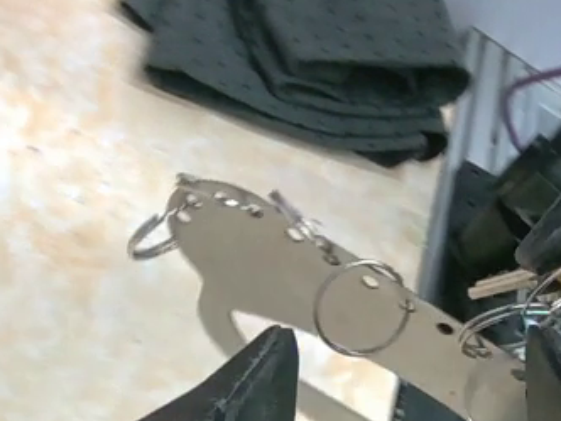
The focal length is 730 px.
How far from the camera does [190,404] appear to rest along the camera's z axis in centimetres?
10.3

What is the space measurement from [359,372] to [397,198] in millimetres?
162

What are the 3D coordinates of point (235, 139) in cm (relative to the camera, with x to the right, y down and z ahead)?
(-2.9, -4.9, 52.9)

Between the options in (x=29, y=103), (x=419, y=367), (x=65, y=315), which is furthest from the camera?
(x=29, y=103)

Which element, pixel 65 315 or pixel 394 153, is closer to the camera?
pixel 65 315

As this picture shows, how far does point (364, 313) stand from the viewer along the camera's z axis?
15.7cm

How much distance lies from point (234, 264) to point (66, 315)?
26.3cm

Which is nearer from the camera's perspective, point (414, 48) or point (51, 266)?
point (51, 266)

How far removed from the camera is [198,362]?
1.373 feet

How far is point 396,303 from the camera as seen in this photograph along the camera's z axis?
0.510 ft

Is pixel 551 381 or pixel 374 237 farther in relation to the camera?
pixel 374 237

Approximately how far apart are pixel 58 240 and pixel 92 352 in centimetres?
6.9

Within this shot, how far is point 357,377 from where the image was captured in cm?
45.2

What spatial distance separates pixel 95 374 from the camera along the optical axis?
0.392 m

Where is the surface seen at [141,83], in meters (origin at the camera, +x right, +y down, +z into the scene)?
(-0.091, -0.085, 0.524)

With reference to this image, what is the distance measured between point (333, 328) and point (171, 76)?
0.401 m

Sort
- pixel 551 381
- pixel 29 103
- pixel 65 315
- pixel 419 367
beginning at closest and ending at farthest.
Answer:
pixel 551 381
pixel 419 367
pixel 65 315
pixel 29 103

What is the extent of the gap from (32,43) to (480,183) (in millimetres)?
350

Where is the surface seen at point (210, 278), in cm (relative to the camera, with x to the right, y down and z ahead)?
(-1.5, 1.5, 16.8)

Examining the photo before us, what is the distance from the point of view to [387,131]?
573 mm

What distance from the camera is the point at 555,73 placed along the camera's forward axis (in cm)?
76.2

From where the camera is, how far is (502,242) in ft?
1.629

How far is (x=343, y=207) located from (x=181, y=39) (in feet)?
0.525
